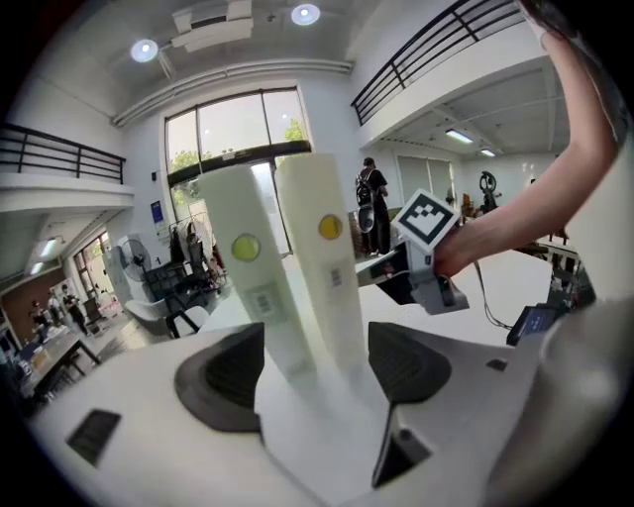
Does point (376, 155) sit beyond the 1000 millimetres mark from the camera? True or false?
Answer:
true
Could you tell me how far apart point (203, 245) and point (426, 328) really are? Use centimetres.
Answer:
333.7 centimetres
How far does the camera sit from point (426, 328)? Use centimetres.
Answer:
24.1 centimetres
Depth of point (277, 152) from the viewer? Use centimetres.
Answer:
299.2 centimetres
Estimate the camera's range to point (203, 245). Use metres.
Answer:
2.495 metres
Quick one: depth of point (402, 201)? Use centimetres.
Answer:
383.8 centimetres
